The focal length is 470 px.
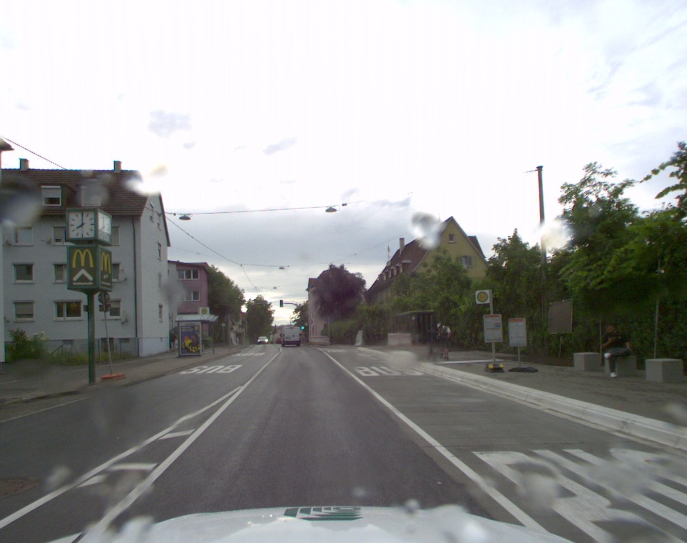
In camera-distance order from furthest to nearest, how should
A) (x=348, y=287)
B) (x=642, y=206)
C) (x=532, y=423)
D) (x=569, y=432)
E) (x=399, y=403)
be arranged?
(x=348, y=287) > (x=642, y=206) > (x=399, y=403) > (x=532, y=423) > (x=569, y=432)

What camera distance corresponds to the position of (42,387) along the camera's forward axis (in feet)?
48.0

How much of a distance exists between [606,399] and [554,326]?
11.1 meters

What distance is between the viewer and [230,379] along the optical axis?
1528cm

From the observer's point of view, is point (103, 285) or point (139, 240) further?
point (139, 240)

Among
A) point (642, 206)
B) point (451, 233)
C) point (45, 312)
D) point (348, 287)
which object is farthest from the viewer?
point (348, 287)

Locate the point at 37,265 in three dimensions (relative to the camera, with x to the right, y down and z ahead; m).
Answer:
(-21.46, -0.39, 31.68)

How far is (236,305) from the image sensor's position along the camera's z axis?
6471 cm

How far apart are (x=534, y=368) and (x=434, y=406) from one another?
20.4 ft

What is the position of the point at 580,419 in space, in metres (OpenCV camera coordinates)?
(3.93, 2.46, 7.87)

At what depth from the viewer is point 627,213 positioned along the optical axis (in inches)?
614

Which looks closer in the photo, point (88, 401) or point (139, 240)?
point (88, 401)

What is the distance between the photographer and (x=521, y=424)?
294 inches

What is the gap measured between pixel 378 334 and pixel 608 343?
31456 millimetres

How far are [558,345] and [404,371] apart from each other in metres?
6.61

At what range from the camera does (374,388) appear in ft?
40.3

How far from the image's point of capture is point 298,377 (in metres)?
15.4

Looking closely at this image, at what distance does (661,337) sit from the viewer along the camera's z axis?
1336 cm

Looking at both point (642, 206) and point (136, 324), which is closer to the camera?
point (642, 206)

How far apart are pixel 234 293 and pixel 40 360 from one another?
42822 mm

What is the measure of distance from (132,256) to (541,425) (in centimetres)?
3164

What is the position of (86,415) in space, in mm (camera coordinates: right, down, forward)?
(-5190, 2862, 8864)

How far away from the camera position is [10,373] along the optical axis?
19.6 meters
